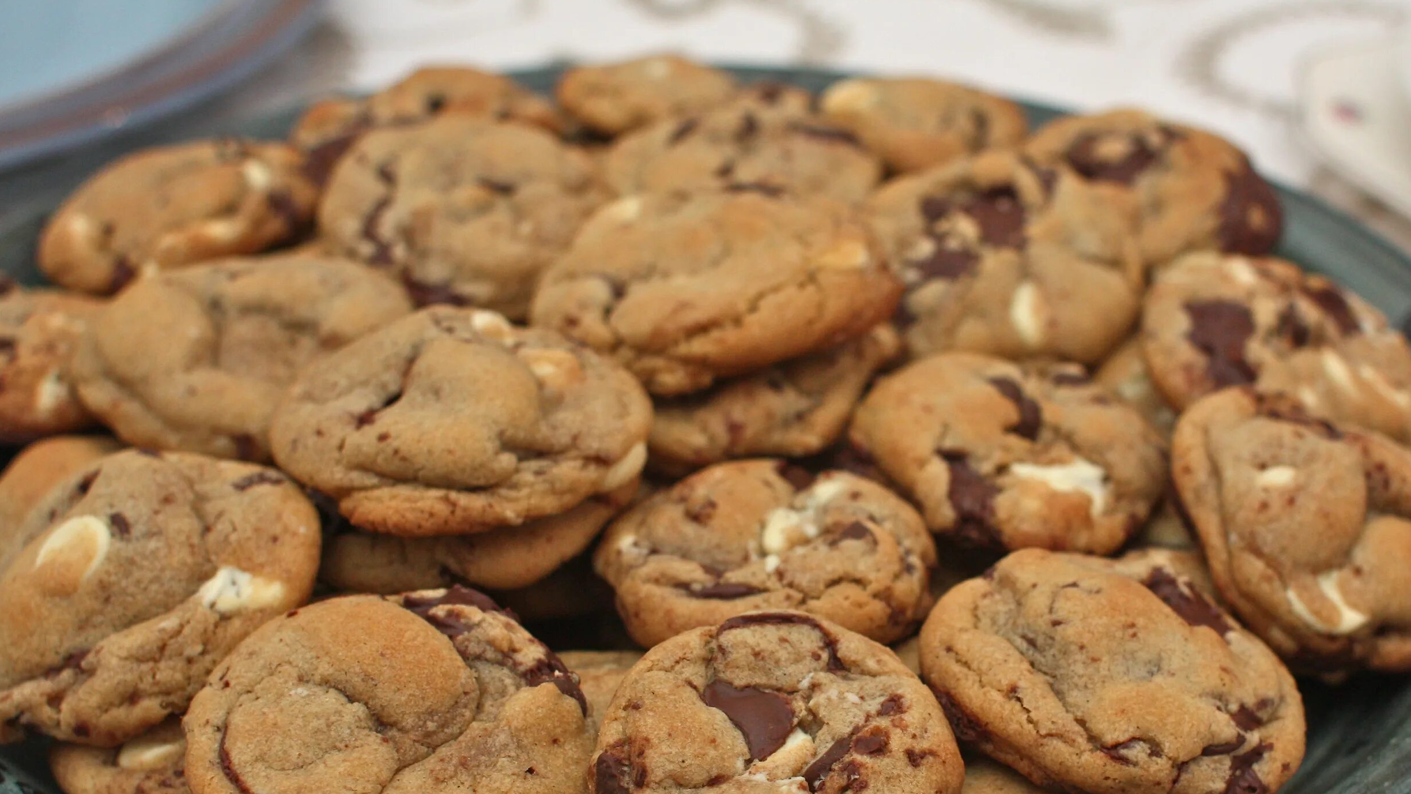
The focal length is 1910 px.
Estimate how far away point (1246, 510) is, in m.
0.34
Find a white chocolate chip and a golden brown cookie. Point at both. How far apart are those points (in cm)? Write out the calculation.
White chocolate chip: pixel (1071, 480), depth ≈ 35.1 cm
Golden brown cookie: pixel (393, 749), depth ≈ 29.5 cm
Gap across the image ≈ 12.0 cm
Depth gap = 35.1 - 29.5 = 5.6 cm
Distance = √(gap across the image² + depth gap²) = √(12.0² + 5.6²) = 13.2 cm
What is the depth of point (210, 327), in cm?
35.6
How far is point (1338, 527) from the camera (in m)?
0.34
